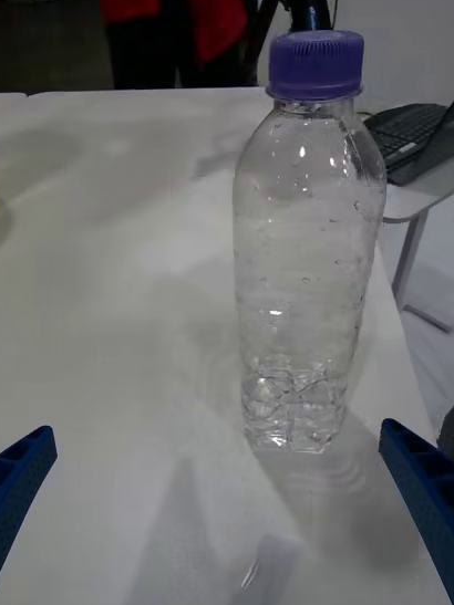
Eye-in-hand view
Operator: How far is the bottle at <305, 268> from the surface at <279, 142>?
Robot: roughly 48 mm
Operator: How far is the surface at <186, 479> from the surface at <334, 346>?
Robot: roughly 119 mm
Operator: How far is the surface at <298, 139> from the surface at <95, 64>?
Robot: roughly 4275 mm
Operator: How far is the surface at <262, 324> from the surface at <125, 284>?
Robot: roughly 219 mm
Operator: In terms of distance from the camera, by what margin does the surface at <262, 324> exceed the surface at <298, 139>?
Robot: Close to 44 mm.
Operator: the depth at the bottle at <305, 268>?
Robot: The bottle at <305, 268> sits about 173 mm away.
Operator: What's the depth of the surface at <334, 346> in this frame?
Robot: The surface at <334, 346> sits about 200 mm away.
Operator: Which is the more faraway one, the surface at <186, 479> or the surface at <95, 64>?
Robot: The more distant is the surface at <95, 64>.
